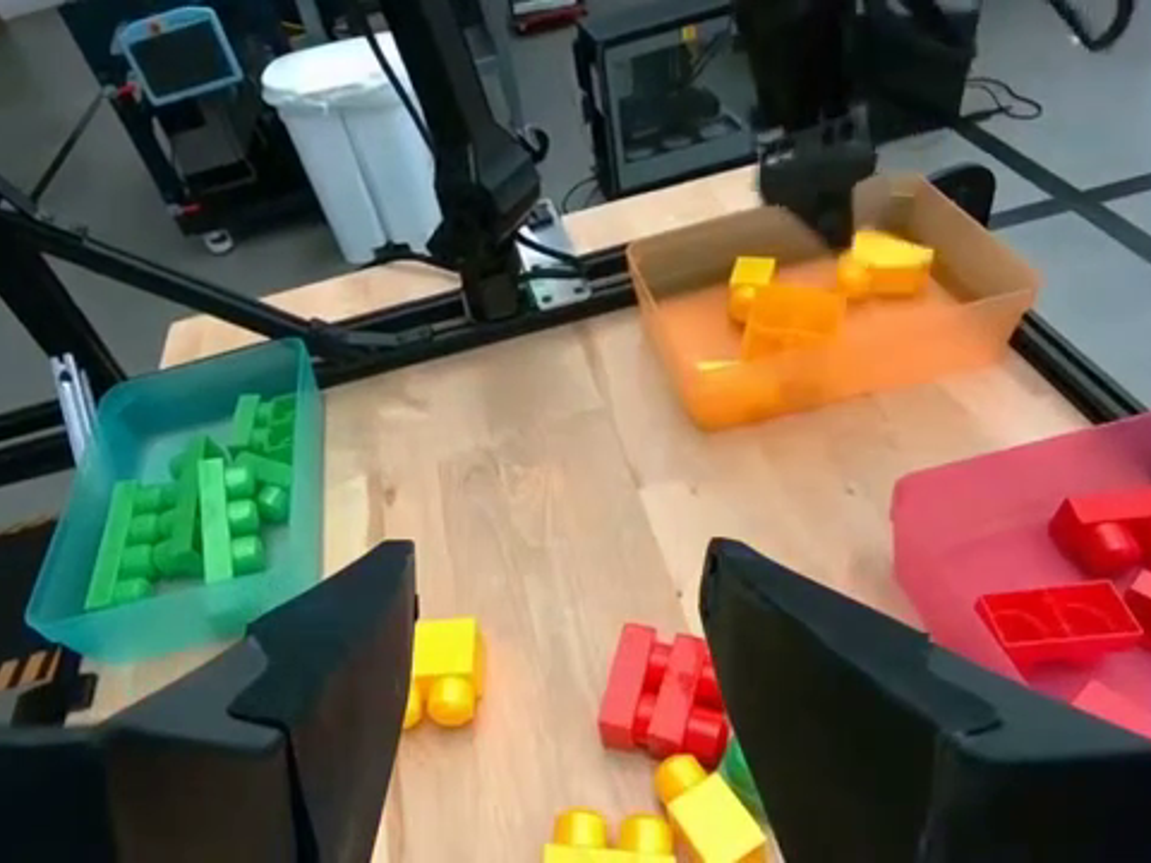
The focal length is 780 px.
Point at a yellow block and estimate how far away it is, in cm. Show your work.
Position in the image: (447, 643)
Endpoints: (443, 622), (443, 725)
Size in pixels = 725 - 622 = 103 px
Actual size ≈ 5.9 cm
Depth = focal length · actual size / size in pixels = 780 · 5.9 / 103 = 44.7 cm
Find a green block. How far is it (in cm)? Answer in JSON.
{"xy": [276, 495], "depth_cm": 58.7}
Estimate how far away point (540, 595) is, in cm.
51.2
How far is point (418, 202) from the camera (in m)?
2.365
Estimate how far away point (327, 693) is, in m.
0.065
